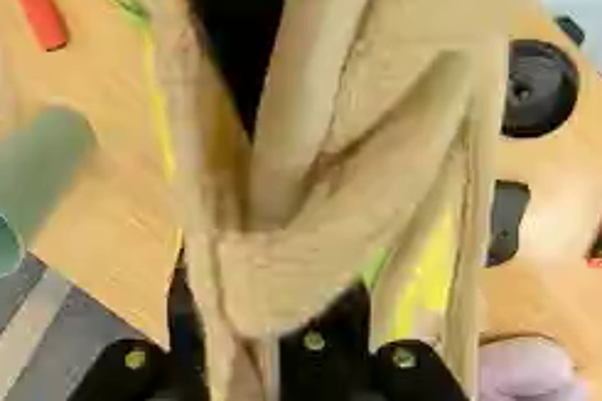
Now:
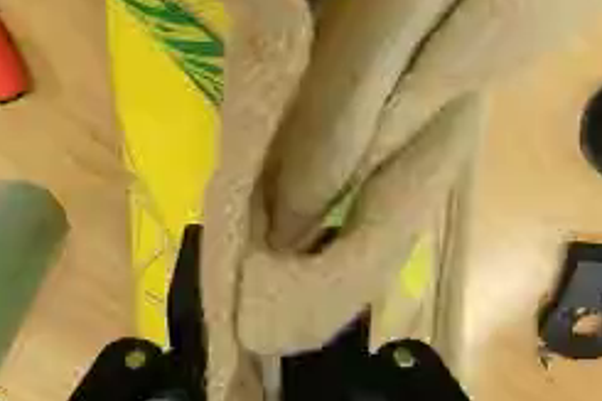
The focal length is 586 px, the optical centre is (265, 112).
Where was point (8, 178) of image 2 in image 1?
[55, 103]
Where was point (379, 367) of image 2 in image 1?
on the gripper
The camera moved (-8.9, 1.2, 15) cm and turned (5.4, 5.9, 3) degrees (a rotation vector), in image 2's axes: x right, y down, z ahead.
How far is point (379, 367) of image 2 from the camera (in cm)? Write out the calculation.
Same point in image 1: it moves with the camera, so can't triangulate
Depth ≈ 12.7 cm
